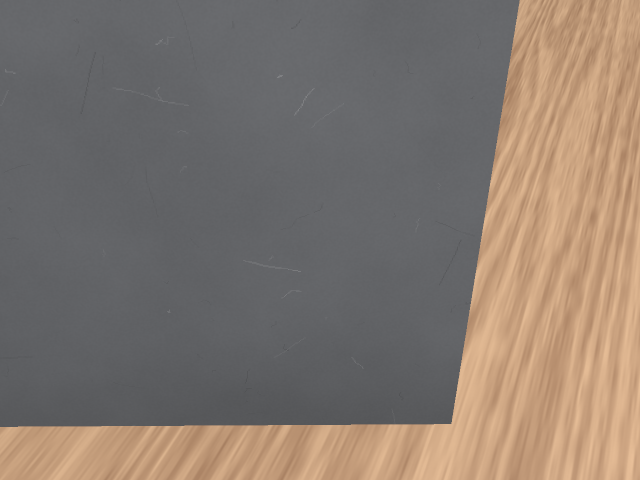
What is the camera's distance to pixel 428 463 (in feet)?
1.04

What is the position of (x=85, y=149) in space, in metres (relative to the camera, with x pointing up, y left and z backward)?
(0.025, 0.064, -0.270)

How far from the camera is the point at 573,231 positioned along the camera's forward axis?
17.40 inches

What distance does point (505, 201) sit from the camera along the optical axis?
18.18 inches

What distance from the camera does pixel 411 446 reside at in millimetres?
323

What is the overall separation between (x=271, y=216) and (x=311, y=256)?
1.8 centimetres

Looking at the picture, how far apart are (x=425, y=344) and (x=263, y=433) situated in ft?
0.20

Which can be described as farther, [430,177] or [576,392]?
[576,392]

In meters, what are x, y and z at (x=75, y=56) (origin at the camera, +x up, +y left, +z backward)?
(0.047, 0.063, -0.255)

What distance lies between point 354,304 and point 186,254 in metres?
0.05

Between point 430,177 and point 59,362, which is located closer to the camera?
point 430,177

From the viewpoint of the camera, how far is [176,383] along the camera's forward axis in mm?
316

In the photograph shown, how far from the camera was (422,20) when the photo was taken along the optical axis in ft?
0.84

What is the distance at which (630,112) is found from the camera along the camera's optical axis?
553mm

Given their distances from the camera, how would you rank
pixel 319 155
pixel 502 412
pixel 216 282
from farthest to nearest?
pixel 502 412 → pixel 216 282 → pixel 319 155

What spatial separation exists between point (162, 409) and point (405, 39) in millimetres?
144

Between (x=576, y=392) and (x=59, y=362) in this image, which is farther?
(x=576, y=392)

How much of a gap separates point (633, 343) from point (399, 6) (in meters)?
0.18

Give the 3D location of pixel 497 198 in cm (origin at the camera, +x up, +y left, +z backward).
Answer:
(1.9, -8.3, -46.4)

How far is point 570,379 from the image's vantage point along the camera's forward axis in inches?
14.00

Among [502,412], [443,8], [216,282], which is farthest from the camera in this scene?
[502,412]

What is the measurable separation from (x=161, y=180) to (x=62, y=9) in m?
0.05

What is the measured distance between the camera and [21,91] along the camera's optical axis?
0.852 ft
